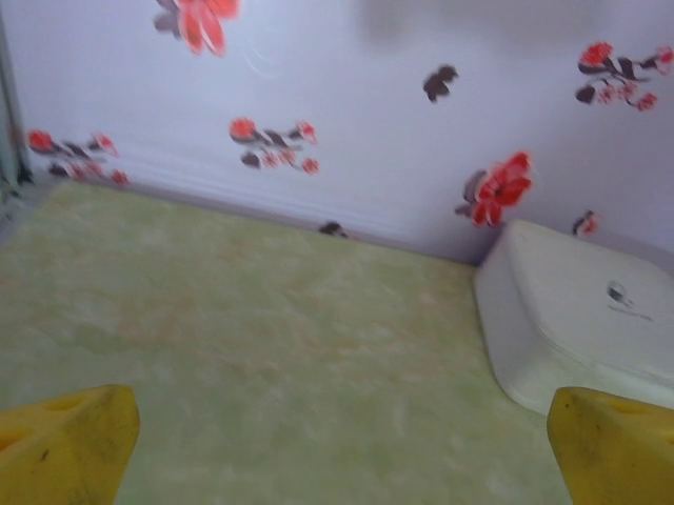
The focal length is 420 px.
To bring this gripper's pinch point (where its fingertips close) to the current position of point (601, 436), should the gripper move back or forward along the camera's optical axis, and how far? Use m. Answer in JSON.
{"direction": "back", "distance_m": 0.018}

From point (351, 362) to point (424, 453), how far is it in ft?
0.348

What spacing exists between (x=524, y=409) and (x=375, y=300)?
7.73 inches

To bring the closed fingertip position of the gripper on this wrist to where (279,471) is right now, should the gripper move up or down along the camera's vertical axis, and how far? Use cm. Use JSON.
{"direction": "down", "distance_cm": 13.9}

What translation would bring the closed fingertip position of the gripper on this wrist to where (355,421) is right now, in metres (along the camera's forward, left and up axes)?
(0.271, -0.015, -0.121)

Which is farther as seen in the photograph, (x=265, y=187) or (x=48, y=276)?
(x=265, y=187)

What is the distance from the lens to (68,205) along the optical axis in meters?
0.464

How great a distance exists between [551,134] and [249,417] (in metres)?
0.472

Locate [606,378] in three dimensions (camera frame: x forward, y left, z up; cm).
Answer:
(38.5, -25.3, -11.9)

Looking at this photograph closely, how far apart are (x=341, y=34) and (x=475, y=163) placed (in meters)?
0.231

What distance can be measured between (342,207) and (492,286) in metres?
0.219

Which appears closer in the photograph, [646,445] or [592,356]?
[646,445]

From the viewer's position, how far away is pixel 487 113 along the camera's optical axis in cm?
48.9

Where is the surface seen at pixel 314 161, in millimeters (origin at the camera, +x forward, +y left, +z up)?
(525, 29, 115)

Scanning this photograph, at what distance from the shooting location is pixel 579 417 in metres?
0.084

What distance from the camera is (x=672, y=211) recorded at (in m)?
0.589

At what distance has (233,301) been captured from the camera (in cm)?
42.9

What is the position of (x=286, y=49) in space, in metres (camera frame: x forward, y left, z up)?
(0.440, 0.054, 0.216)

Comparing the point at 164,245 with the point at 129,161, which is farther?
the point at 129,161

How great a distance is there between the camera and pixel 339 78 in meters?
0.460

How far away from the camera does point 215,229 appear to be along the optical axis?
1.657ft

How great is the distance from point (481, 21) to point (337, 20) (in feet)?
0.492

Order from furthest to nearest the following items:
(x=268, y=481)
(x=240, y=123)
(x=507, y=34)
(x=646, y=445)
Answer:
(x=240, y=123), (x=507, y=34), (x=268, y=481), (x=646, y=445)

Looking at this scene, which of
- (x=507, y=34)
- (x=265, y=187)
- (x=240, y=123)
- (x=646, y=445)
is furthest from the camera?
(x=265, y=187)

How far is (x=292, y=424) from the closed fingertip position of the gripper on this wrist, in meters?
0.280

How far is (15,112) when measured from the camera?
47.1cm

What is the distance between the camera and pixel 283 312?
0.436 metres
